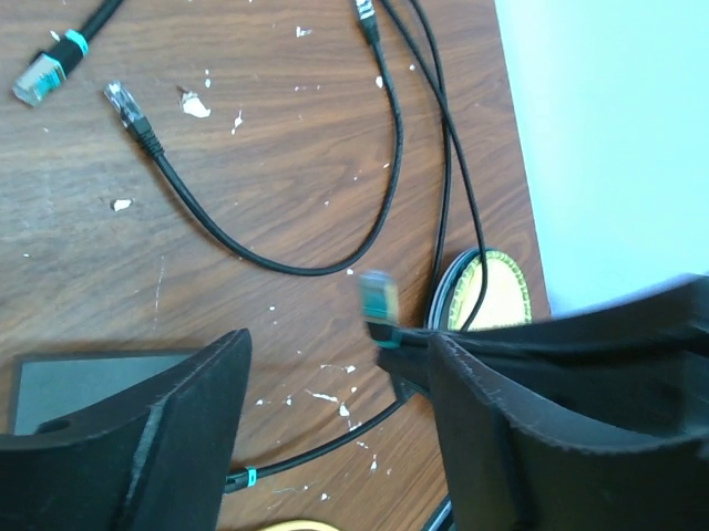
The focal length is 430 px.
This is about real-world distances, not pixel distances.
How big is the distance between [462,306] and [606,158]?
0.350 m

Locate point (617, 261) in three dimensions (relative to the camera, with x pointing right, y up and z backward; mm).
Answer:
(383, 11, -641)

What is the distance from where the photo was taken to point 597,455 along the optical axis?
46 millimetres

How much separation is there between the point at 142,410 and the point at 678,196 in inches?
26.46

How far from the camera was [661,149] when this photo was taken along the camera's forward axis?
55.2cm

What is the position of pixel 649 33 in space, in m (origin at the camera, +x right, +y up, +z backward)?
(0.348, 0.284, -0.516)

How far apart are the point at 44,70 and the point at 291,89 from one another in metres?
0.162

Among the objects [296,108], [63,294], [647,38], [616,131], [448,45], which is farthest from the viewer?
[616,131]

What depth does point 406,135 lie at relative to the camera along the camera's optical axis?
42.5 centimetres

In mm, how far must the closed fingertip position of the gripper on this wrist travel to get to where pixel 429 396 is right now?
61

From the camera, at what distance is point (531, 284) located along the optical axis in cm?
63.3

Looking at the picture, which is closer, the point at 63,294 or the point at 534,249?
the point at 63,294

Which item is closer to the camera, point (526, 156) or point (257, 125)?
point (257, 125)

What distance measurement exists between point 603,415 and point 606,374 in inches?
0.51

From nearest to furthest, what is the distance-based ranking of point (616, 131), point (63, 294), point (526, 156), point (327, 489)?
point (63, 294) < point (327, 489) < point (616, 131) < point (526, 156)

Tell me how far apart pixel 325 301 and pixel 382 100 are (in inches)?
7.73

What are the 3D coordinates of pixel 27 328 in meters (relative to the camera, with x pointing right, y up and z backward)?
(-0.168, -0.030, -0.214)

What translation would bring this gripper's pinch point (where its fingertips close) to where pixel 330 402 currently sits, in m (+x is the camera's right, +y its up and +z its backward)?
(-0.017, -0.086, -0.208)

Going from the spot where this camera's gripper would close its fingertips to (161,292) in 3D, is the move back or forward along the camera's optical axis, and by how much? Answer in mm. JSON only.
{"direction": "forward", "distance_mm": 112}

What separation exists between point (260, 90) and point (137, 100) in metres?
0.088

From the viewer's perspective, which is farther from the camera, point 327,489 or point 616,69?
point 616,69

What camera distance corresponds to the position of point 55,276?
8.77 inches

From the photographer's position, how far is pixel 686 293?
0.127 metres

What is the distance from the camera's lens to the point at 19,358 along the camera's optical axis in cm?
21.2

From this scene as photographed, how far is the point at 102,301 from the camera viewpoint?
0.238 meters

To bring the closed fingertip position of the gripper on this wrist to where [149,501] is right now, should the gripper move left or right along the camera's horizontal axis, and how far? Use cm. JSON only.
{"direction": "left", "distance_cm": 3.0}

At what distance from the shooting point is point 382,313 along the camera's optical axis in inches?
6.53
